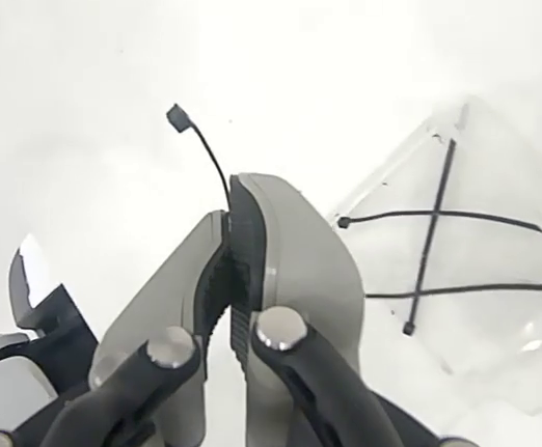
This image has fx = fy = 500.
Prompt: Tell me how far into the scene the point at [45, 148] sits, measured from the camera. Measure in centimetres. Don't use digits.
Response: Thirty-two centimetres

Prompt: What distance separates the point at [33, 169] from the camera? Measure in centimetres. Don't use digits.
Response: Thirty-three centimetres

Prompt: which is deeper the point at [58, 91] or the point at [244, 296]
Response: The point at [58, 91]

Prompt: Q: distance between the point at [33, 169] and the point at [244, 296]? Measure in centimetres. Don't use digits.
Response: Twenty-eight centimetres

